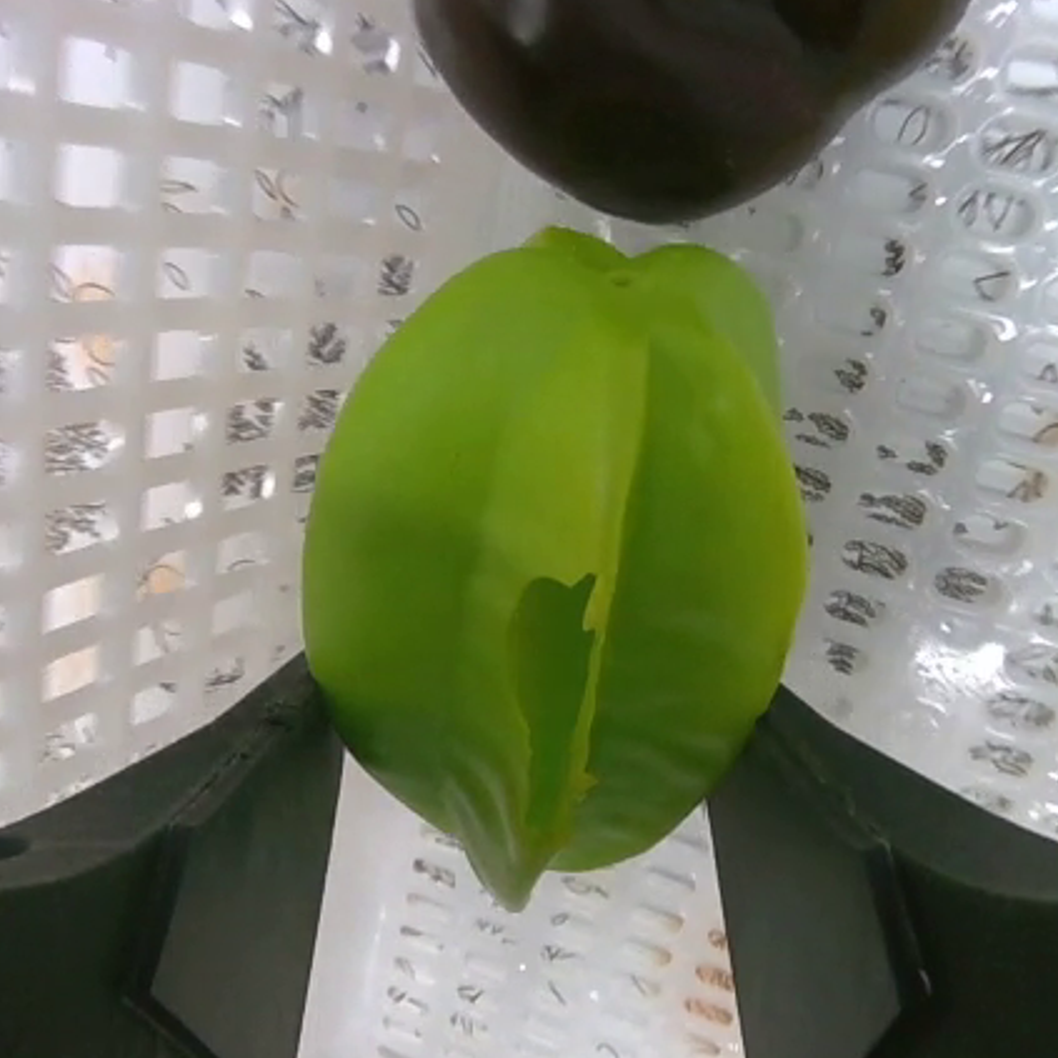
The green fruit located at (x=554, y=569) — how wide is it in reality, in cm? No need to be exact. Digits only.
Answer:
7
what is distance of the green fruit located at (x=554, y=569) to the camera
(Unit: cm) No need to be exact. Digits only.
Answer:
10
